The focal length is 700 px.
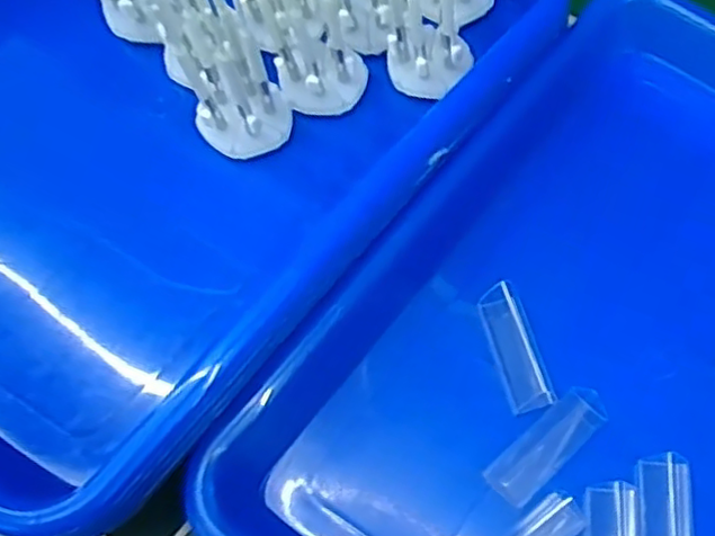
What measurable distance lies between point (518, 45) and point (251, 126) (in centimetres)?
12.4

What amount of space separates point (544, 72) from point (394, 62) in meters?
0.070

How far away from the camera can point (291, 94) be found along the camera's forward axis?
13.57 inches

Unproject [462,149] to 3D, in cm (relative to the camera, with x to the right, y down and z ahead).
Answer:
(4.8, -5.2, 32.0)

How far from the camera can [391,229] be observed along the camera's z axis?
0.997ft

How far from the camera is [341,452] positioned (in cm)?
28.4

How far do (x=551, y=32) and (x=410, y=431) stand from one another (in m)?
0.200

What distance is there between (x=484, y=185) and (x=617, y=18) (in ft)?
0.367

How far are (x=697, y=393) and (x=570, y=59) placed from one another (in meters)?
0.174

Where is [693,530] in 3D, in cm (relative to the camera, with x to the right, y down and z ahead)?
(12.9, 10.1, 24.1)

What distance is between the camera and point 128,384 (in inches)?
11.42

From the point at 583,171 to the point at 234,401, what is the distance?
0.640ft

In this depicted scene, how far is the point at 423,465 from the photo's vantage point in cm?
27.8

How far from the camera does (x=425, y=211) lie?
1.020 feet

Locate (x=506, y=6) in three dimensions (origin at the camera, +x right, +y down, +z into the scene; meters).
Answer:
(0.077, -0.129, 0.365)

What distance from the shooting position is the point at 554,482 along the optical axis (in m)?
0.259

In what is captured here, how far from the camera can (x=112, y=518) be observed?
251 mm

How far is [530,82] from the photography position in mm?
338
